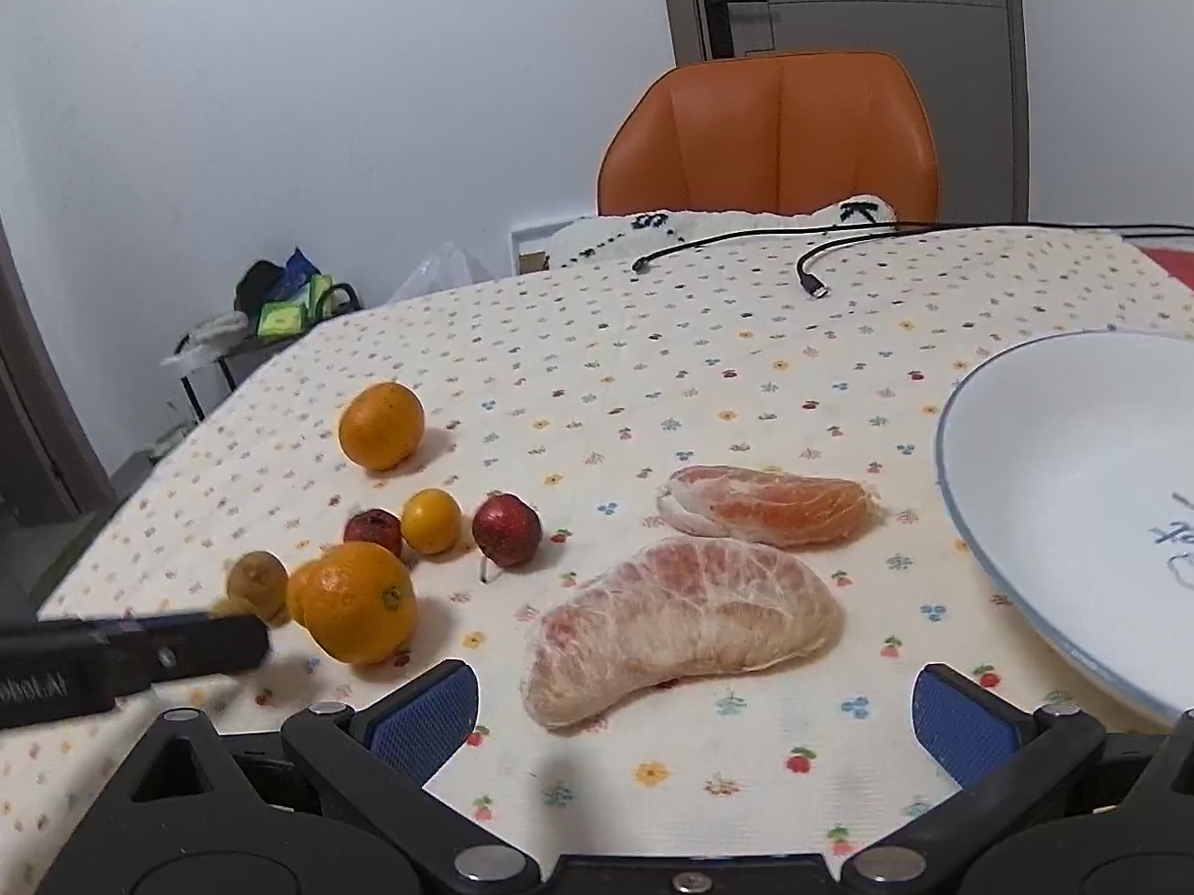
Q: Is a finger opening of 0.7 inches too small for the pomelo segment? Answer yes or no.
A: Yes
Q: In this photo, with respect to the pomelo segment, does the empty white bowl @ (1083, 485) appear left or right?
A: right
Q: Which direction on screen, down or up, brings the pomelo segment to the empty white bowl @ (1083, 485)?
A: up
